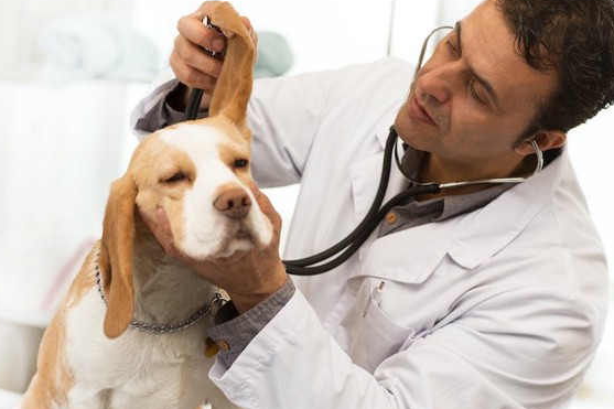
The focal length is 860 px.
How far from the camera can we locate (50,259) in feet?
8.08

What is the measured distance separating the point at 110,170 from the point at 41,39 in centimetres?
43

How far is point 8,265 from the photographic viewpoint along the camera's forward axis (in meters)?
2.41

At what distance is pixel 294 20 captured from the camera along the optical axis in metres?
2.40

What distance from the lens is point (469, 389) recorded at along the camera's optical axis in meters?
1.12

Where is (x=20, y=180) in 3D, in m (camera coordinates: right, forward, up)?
(-0.81, 2.43, 0.07)

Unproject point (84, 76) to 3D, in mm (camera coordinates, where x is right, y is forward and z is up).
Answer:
(-605, 2337, 347)

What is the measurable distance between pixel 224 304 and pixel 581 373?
1.80 ft

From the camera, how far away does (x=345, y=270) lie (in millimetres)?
1339

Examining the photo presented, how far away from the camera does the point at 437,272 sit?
49.5 inches

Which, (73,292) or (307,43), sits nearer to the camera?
(73,292)

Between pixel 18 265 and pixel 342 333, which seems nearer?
pixel 342 333

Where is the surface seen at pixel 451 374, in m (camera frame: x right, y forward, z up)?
(0.19, 1.12, -0.22)

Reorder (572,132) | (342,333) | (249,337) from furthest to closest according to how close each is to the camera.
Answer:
(572,132) → (342,333) → (249,337)

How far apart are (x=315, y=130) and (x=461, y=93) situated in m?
0.34

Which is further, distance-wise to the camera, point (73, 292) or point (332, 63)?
point (332, 63)

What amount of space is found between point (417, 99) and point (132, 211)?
1.61ft

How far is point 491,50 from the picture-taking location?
120 cm

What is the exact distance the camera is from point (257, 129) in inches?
56.7

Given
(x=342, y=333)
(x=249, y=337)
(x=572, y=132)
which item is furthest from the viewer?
(x=572, y=132)

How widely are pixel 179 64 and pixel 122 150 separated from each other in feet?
4.60

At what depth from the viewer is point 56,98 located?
2391 millimetres

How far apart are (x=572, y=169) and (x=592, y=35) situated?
29 centimetres
